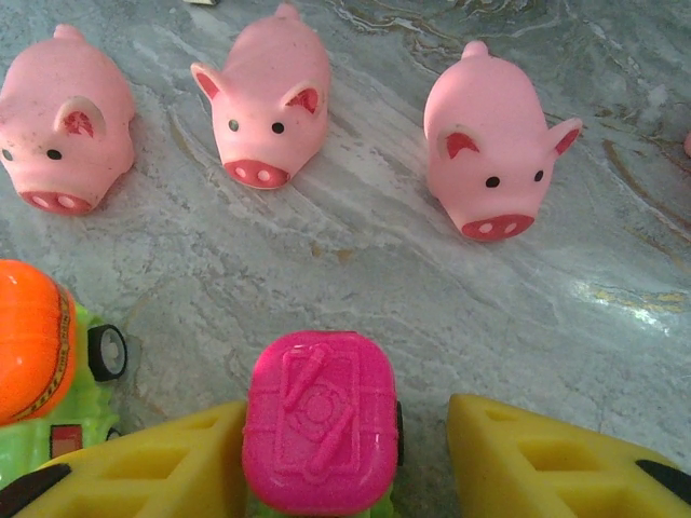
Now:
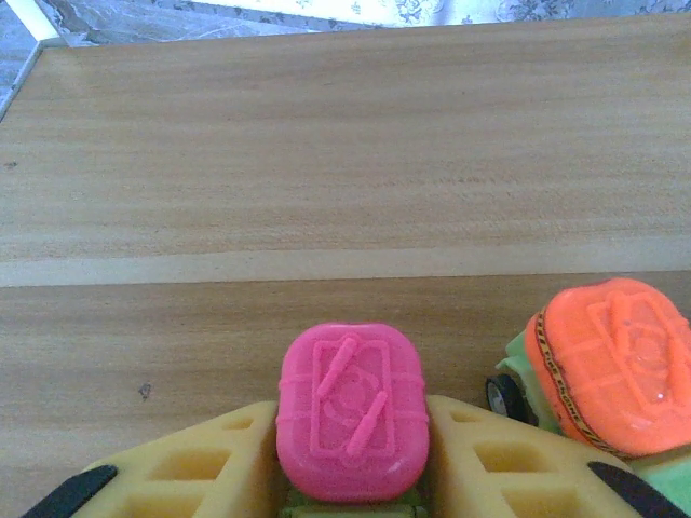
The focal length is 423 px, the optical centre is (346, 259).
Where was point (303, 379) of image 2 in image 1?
moved
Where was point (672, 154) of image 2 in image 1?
out of view
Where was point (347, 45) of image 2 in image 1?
out of view
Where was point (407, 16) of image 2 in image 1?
out of view
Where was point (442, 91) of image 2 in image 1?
out of view
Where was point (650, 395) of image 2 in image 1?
out of view
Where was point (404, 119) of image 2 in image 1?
out of view
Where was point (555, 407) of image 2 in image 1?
moved
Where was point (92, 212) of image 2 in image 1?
out of view
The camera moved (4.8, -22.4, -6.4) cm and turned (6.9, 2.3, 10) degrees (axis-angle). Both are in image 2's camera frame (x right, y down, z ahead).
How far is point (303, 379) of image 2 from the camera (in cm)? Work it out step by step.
Same point in image 1: it moved, so can't triangulate
Depth by eye ≈ 7.2 cm
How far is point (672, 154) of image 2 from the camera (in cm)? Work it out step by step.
Same point in image 1: out of view, so can't triangulate
Depth by eye ≈ 13.4 cm
